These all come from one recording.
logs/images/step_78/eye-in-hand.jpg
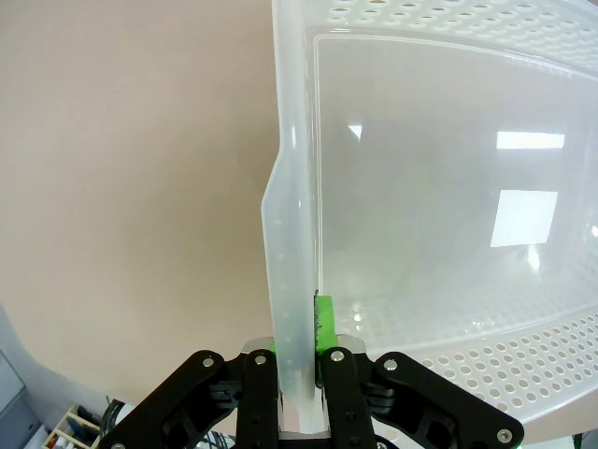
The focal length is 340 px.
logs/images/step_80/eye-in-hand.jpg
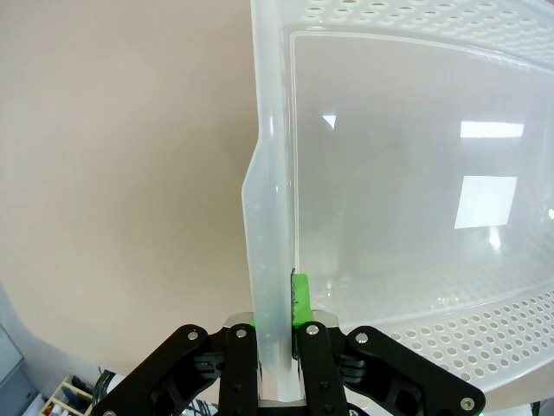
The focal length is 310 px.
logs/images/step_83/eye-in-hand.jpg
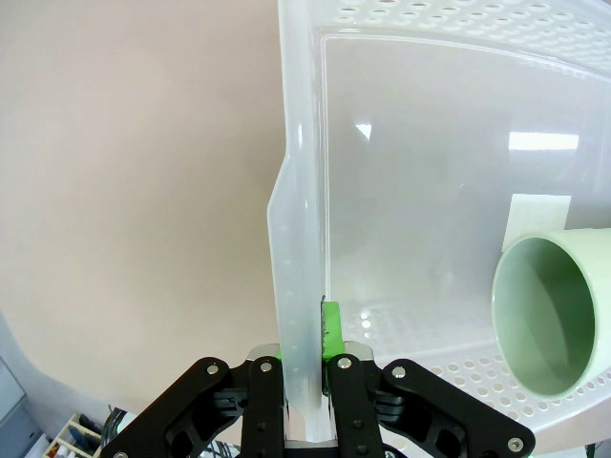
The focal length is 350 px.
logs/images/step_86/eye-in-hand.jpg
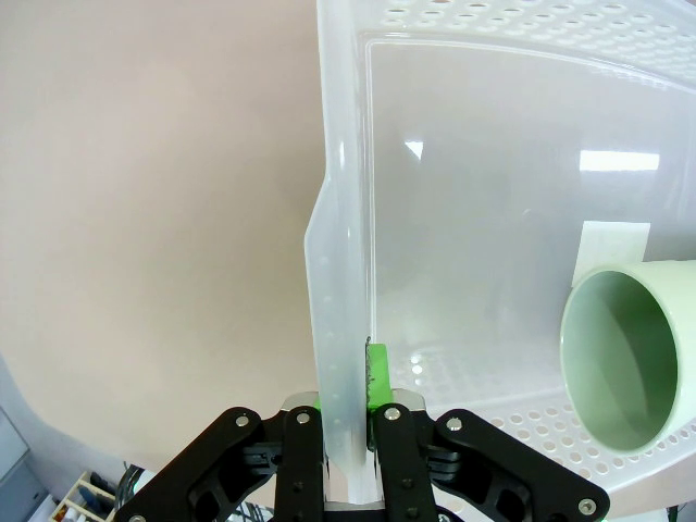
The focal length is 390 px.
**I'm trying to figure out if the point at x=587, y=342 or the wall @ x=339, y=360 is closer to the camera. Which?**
the wall @ x=339, y=360

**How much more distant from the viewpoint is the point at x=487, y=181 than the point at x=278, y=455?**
0.090 m

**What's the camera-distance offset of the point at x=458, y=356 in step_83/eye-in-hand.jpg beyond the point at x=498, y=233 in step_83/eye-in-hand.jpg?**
0.034 m

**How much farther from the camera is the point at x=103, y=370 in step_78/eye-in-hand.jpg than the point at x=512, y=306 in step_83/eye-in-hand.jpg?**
0.172 m

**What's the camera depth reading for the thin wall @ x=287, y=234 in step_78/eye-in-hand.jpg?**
0.097 m

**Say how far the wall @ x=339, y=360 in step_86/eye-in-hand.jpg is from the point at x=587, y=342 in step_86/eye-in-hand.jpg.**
0.180 m

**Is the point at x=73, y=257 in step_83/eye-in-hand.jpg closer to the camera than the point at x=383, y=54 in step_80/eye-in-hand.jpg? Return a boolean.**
false

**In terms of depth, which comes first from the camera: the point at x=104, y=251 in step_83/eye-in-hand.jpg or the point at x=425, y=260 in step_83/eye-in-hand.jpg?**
the point at x=425, y=260 in step_83/eye-in-hand.jpg

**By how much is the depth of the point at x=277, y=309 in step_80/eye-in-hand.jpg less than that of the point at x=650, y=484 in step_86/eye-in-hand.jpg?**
0.162 m

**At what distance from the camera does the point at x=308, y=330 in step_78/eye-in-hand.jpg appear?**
0.109 m

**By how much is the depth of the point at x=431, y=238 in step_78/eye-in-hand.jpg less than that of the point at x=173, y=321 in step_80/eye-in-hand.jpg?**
0.090 m

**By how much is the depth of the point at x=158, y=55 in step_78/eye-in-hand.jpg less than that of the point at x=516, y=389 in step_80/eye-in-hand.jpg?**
0.073 m

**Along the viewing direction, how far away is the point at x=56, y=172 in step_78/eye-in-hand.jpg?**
0.263 m

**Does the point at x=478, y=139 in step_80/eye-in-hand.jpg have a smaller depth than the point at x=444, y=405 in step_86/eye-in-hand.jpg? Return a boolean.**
true

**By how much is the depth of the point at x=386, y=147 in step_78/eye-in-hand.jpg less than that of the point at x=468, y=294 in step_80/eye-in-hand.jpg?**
0.041 m

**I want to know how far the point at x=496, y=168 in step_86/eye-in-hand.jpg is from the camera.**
0.187 m

